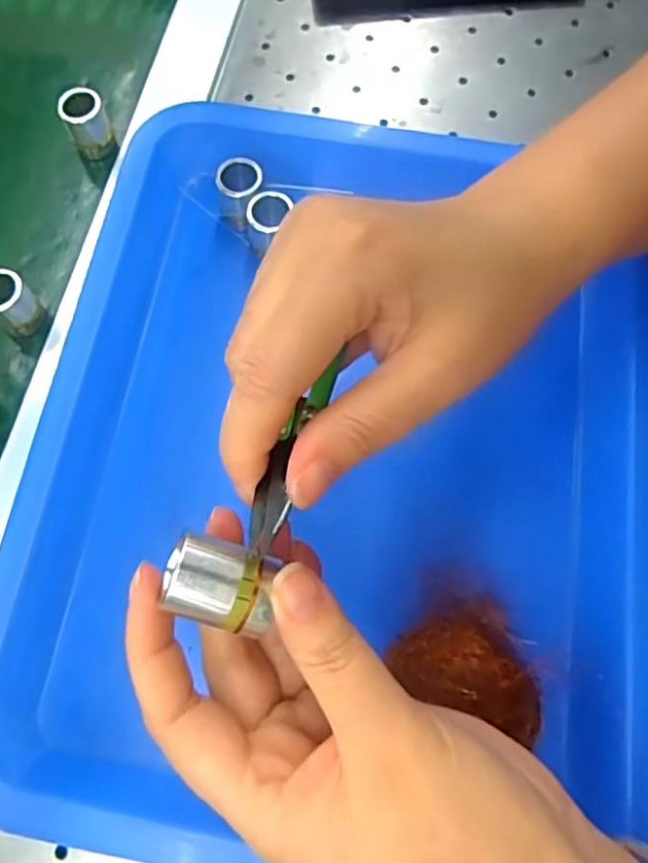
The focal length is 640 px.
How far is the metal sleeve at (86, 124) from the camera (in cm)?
35.0
